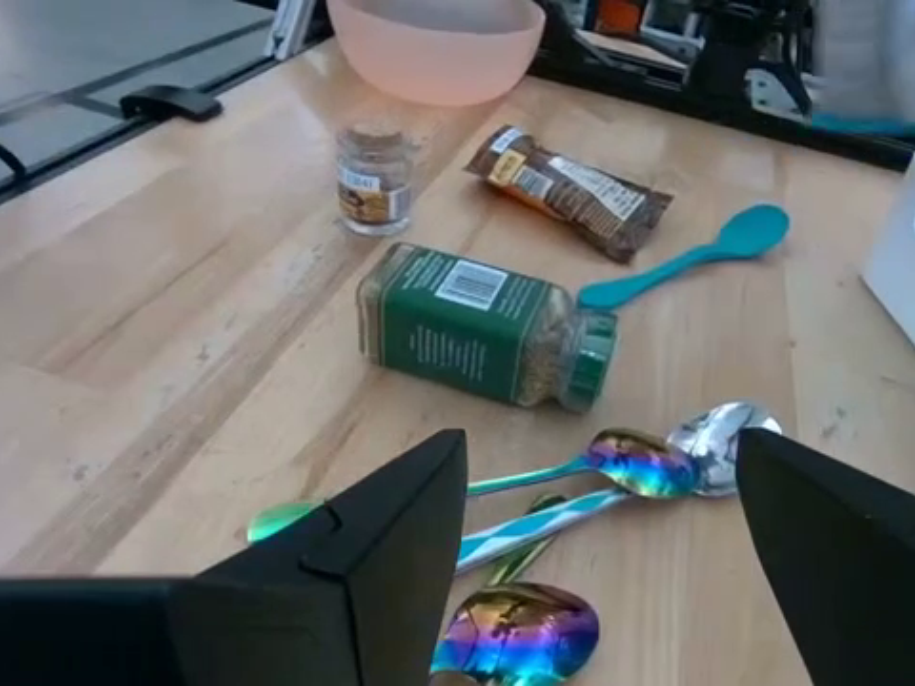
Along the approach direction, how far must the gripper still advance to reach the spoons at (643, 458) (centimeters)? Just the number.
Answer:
11.2
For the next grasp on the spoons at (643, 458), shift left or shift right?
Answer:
right
